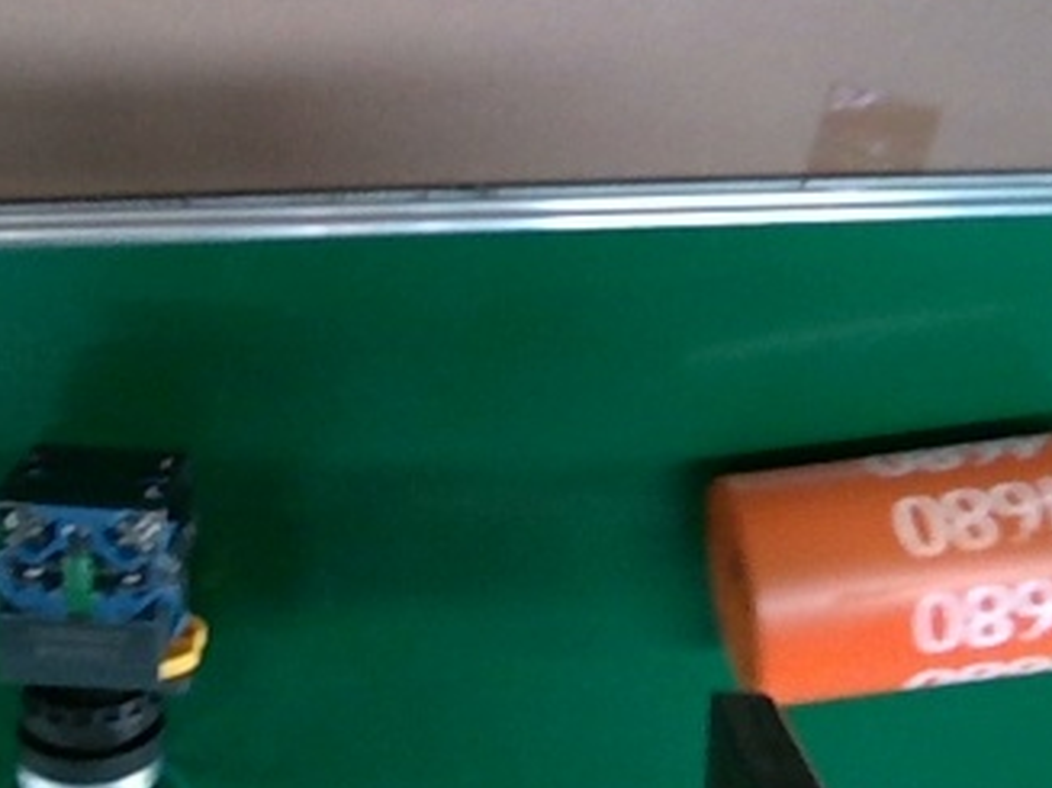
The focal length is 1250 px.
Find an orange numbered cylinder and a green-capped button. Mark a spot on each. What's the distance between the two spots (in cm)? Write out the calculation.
Orange numbered cylinder: pixel (953, 567), depth ≈ 23.6 cm
Green-capped button: pixel (85, 599), depth ≈ 23.2 cm
Gap across the image ≈ 16.4 cm
Depth gap = 23.6 - 23.2 = 0.4 cm
Straight-line distance = √(gap across the image² + depth gap²) = √(16.4² + 0.4²) = 16.4 cm
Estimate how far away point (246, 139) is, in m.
0.306
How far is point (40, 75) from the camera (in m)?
0.301
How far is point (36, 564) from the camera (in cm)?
23.2
